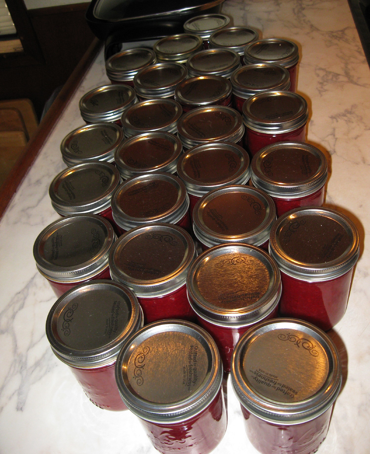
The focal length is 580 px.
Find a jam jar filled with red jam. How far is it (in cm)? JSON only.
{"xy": [94, 335], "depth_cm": 43.1}
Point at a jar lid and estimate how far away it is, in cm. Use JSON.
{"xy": [286, 371], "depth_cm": 39.4}
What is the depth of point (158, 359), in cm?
41.3
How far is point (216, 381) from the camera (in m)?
0.397
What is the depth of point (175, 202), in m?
0.507
